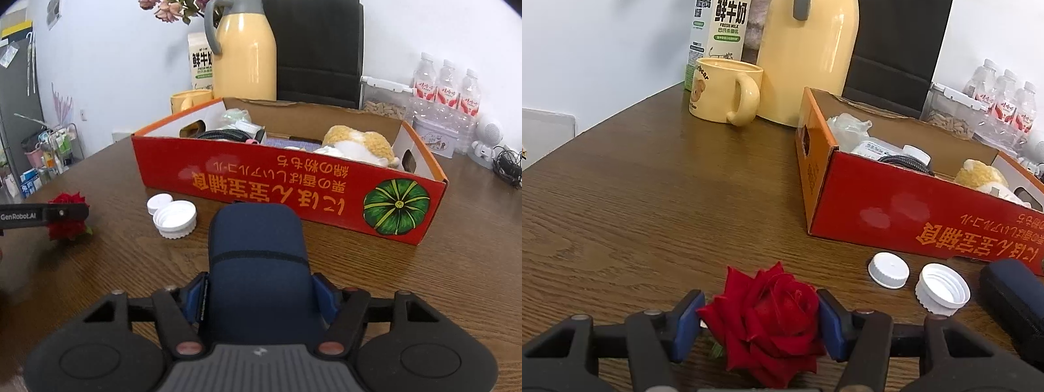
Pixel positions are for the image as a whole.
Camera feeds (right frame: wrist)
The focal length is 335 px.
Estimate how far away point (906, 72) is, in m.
0.53
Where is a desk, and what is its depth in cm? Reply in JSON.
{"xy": [605, 207], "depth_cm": 23.3}
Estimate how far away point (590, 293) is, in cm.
16.5
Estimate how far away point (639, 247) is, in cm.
20.6
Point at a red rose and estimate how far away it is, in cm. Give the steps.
Position in the image: (762, 322)
Edges: (723, 345), (818, 295)
Span in pixels = sqrt((818 - 723)**2 + (345 - 295)**2) = 107 px
Real span ~ 4.3 cm
Depth = focal length * real span / span in pixels = 335 * 4.3 / 107 = 13.5 cm
